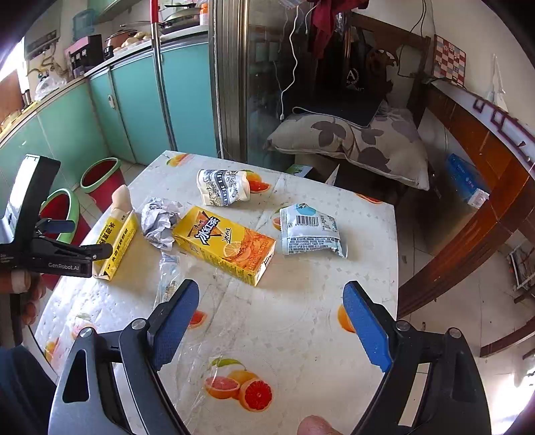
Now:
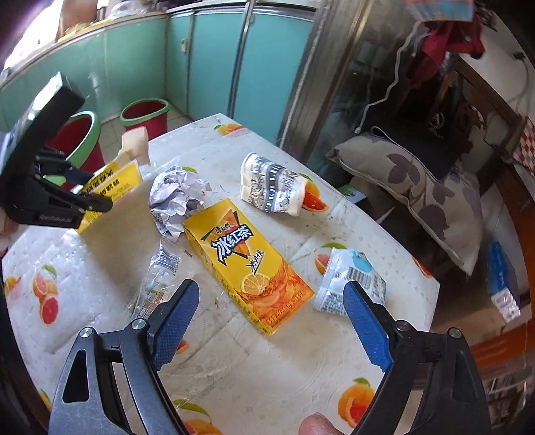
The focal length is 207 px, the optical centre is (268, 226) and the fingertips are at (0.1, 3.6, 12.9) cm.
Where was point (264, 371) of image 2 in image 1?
[267, 312]
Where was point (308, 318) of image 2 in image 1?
[283, 264]
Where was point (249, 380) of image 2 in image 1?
[259, 323]
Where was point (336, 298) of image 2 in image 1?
[296, 240]
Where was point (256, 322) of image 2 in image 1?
[242, 272]
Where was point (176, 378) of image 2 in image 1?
[207, 343]
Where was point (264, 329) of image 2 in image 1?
[249, 274]
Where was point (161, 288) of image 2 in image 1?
[173, 282]
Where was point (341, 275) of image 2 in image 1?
[292, 224]
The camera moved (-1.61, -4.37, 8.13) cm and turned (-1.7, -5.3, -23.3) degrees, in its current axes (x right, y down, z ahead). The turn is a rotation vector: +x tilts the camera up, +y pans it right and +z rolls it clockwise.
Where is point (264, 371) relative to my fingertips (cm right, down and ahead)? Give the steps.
Same point in image 1: (267, 312)
Lens distortion: too large to triangulate
Depth by eye ≈ 15.9 cm
Right of the camera ≈ -0.4 cm
Down from the camera ≈ 13.6 cm
From the fingertips = (right, down, depth) − fingertips = (-0.4, 13.6, 15.9) − (0.1, 3.6, 12.9) = (-0.5, 10.0, 3.0) cm
Between the fingers? no
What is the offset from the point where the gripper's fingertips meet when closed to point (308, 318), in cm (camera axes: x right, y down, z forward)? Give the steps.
Same point in image 1: (283, 264)
Lens distortion: too large to triangulate
Depth by eye ≈ 19.6 cm
Right of the camera ≈ 4.1 cm
Down from the camera ≈ 9.5 cm
From the fingertips = (right, down, depth) − fingertips = (4.1, 9.5, 19.6) − (0.1, 3.6, 12.9) = (4.0, 5.9, 6.7) cm
Between the fingers? no
